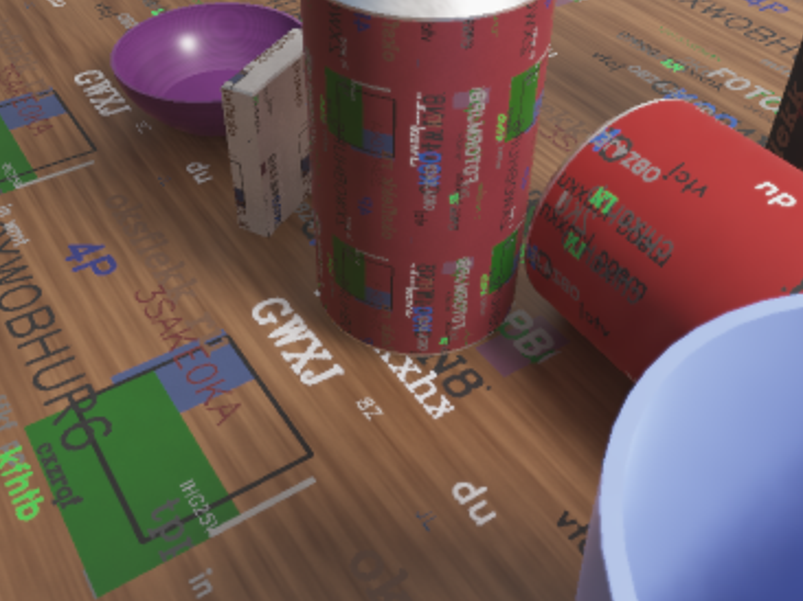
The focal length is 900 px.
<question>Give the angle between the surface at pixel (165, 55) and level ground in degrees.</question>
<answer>About 54 deg.</answer>
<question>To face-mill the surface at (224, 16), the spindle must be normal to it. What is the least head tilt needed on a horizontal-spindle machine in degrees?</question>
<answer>About 17 deg.</answer>
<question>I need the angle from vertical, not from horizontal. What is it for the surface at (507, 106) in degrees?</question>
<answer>About 0 deg.</answer>
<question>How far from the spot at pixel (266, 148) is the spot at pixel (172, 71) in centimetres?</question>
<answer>About 12 centimetres.</answer>
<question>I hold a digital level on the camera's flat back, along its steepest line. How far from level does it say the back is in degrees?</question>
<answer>About 45 deg.</answer>
